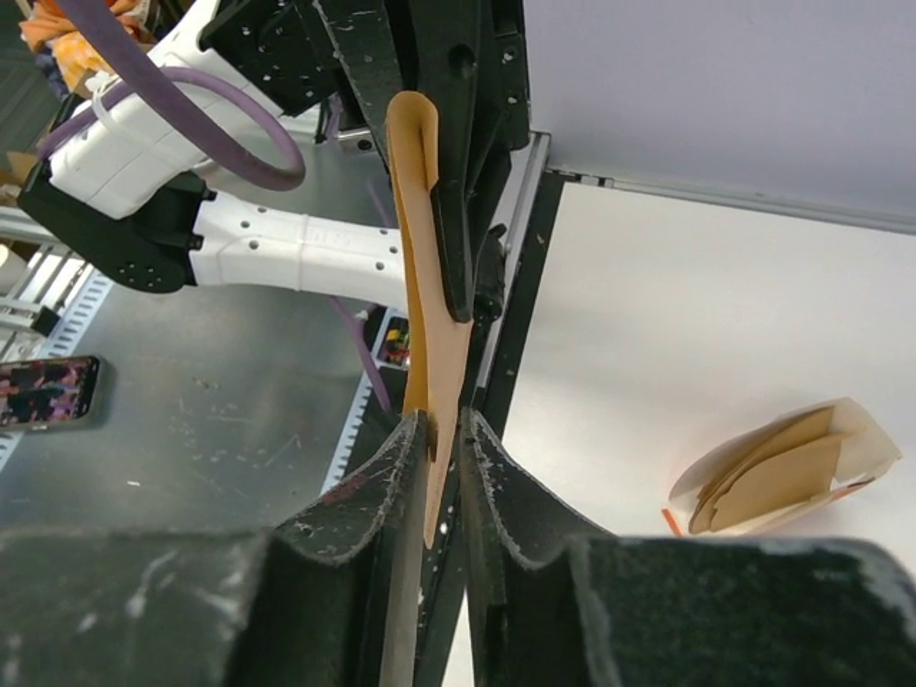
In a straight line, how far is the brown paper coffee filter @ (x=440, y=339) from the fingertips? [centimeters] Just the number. 3.3
